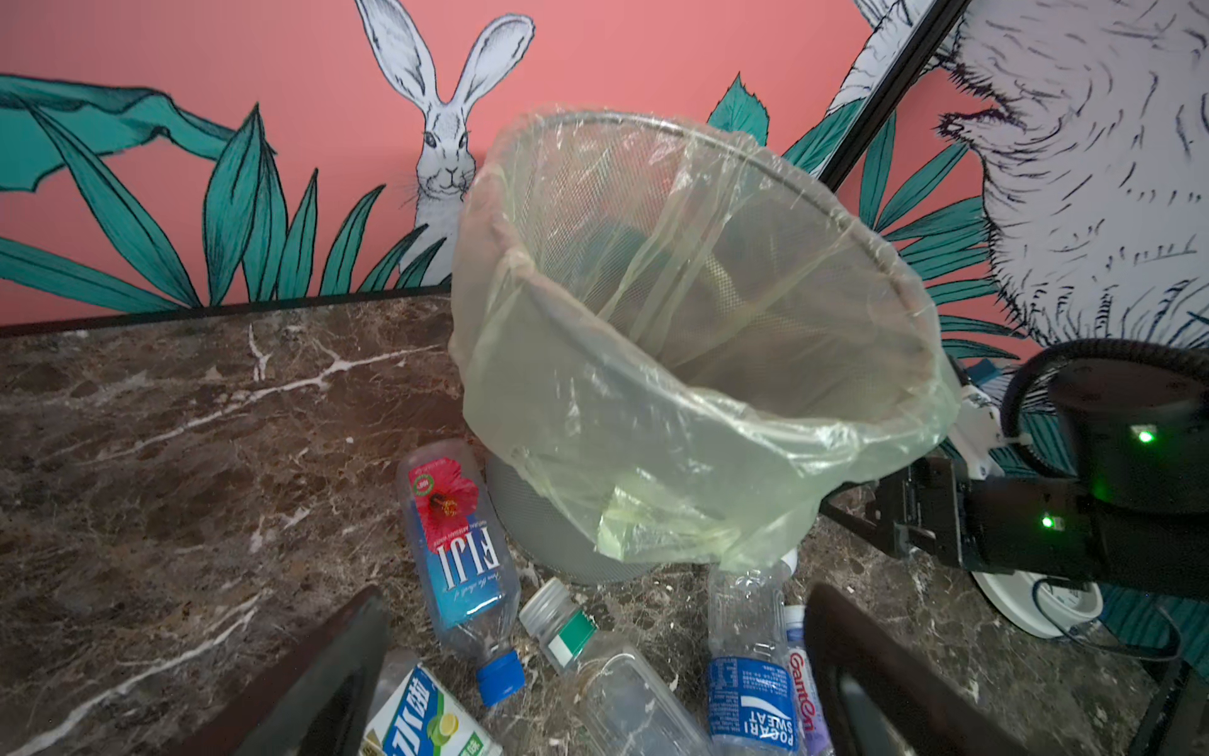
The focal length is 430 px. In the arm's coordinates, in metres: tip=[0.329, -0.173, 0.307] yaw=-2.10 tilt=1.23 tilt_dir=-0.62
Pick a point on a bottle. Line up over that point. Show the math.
Bottle: pixel (635, 720)
Where the gripper would land: (488, 727)
Gap right in the picture ≈ 0.096 m
Gap up in the picture ≈ 0.004 m
Picture right, in the arm's axes = (cos(yaw), sin(yaw)) = (cos(-2.10), sin(-2.10)) = (-0.505, -0.863)
Picture up, in the arm's axes = (-sin(yaw), cos(yaw)) = (0.863, -0.505)
Move = gap right * picture right + gap up * picture up = 0.096 * (-0.505, -0.863) + 0.004 * (0.863, -0.505) = (-0.045, -0.085) m
Target = tip + move = (0.329, -0.173) + (-0.045, -0.085) = (0.284, -0.258) m
Length of the move = sqrt((-0.045)^2 + (-0.085)^2) = 0.096 m
Already lined up (within 0.02 m)? 0.096 >= 0.02, so no
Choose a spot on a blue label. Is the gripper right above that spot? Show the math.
Blue label: pixel (749, 686)
Where the gripper would land: (488, 727)
Gap right in the picture ≈ 0.185 m
Gap up in the picture ≈ 0.024 m
Picture right, in the arm's axes = (cos(yaw), sin(yaw)) = (cos(-2.10), sin(-2.10)) = (-0.505, -0.863)
Picture up, in the arm's axes = (-sin(yaw), cos(yaw)) = (0.863, -0.505)
Move = gap right * picture right + gap up * picture up = 0.185 * (-0.505, -0.863) + 0.024 * (0.863, -0.505) = (-0.073, -0.172) m
Target = tip + move = (0.329, -0.173) + (-0.073, -0.172) = (0.256, -0.345) m
Length of the move = sqrt((-0.073)^2 + (-0.172)^2) = 0.187 m
Lined up (within 0.02 m)? 0.187 >= 0.02, so no
